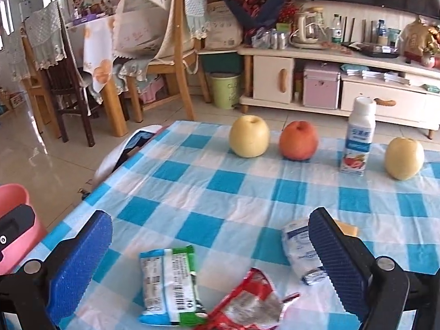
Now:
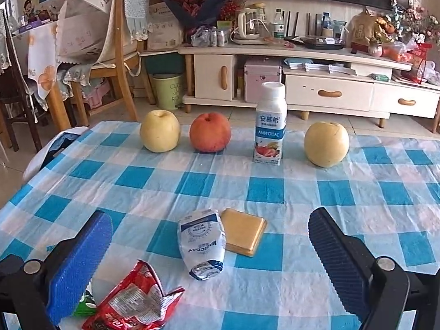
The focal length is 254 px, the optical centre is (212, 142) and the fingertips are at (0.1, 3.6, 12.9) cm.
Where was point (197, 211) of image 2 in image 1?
[299, 219]
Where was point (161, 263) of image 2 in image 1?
[268, 270]
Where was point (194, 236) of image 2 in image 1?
[302, 243]
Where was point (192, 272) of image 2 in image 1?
[304, 278]
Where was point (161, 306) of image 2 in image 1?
[281, 312]
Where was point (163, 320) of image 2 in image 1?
[279, 325]
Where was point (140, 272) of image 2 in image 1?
[254, 280]
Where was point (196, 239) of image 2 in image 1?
[304, 247]
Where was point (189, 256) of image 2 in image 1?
[299, 263]
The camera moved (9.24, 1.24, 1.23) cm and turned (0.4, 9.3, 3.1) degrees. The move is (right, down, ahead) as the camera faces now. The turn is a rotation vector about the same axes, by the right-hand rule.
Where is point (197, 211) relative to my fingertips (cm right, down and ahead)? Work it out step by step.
In image 1: (299, 219)
Lens distortion: too large to triangulate
Estimated depth: about 32.2 cm
Right of the camera: about -2.0 cm
Down from the camera: about 9.0 cm
Offset = (right, down, depth) - fingertips = (-2.0, 9.0, 32.2) - (0.1, 3.6, 12.9) = (-2.1, 5.4, 19.3) cm
Would closing now pinch that exact spot? no
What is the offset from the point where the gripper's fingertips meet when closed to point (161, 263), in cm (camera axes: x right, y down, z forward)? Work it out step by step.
In image 1: (268, 270)
Lens distortion: too large to triangulate
Estimated depth: about 27.6 cm
Right of the camera: about -6.1 cm
Down from the camera: about 14.5 cm
Offset = (right, down, depth) - fingertips = (-6.1, 14.5, 27.6) - (0.1, 3.6, 12.9) = (-6.2, 10.9, 14.7) cm
Would closing now pinch that exact spot? no
